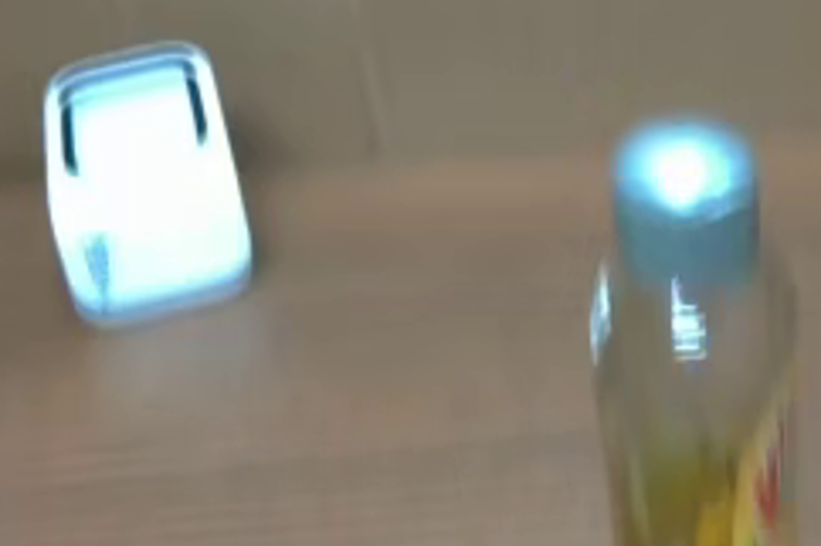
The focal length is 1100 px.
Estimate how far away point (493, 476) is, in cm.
39.4
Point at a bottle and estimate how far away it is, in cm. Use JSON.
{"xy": [693, 310], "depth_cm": 23.3}
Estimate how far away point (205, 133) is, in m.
0.56
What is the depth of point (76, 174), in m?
0.54
